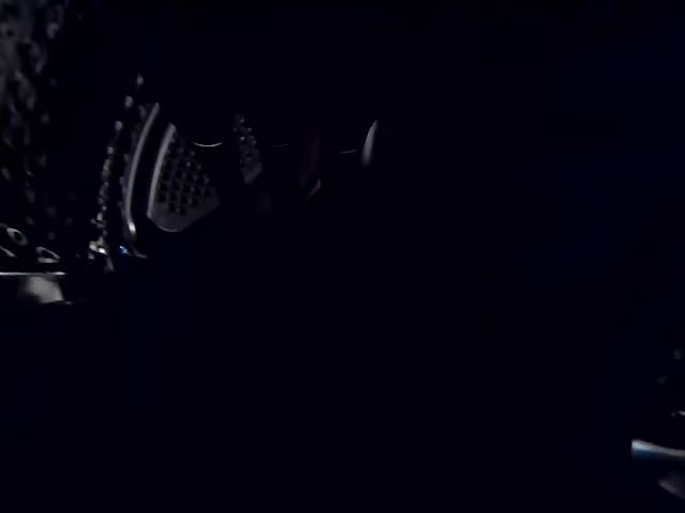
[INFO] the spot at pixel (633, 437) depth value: 0.073 m
